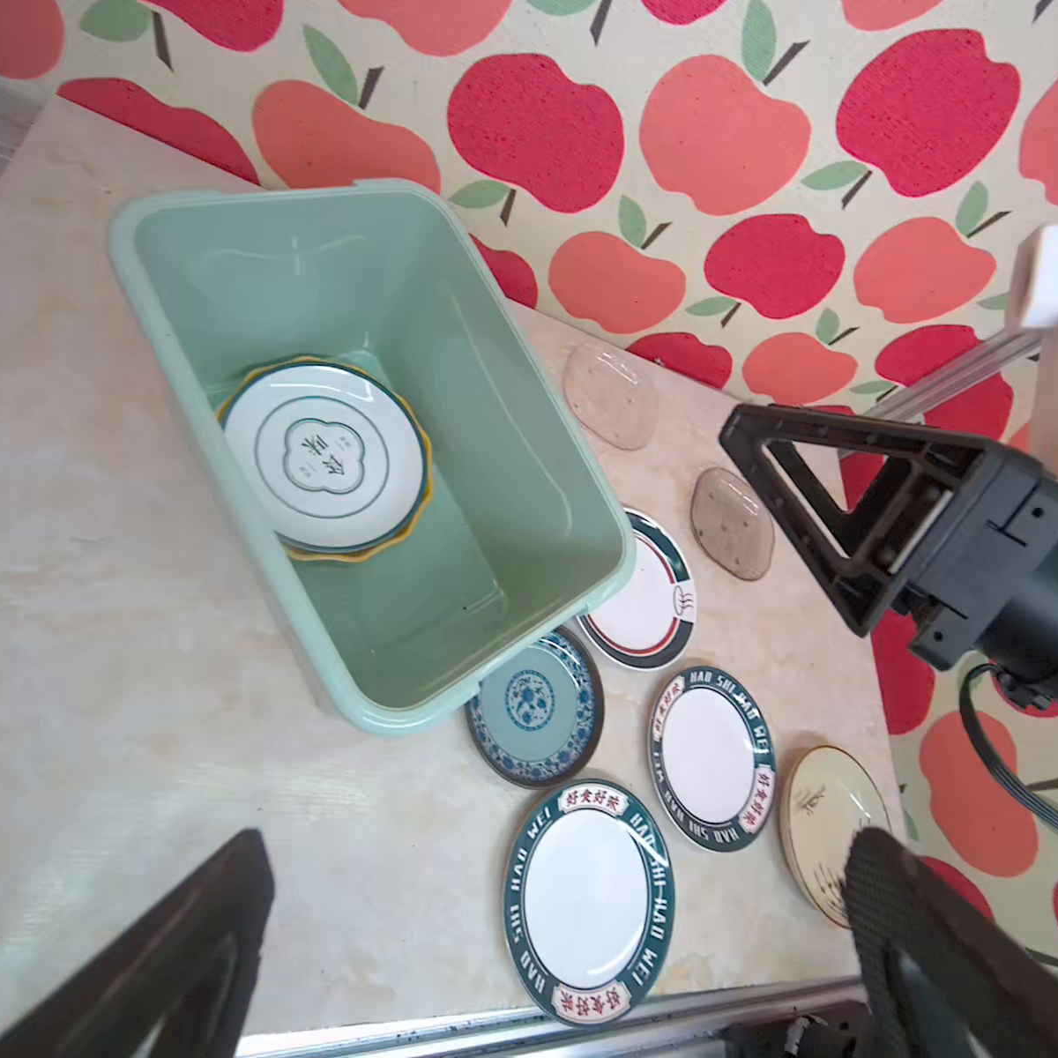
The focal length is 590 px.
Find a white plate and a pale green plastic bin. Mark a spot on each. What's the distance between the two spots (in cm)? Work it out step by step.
White plate: at (324, 435), depth ≈ 55.8 cm
Pale green plastic bin: at (347, 273), depth ≈ 52.7 cm
Difference across the image ≈ 13.5 cm
Depth difference = 55.8 - 52.7 = 3.1 cm
Straight-line distance = sqrt(difference across the image^2 + depth difference^2) = sqrt(13.5^2 + 3.1^2) = 13.9 cm
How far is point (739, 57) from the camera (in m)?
0.556
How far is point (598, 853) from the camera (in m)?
0.565
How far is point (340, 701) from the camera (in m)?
0.329
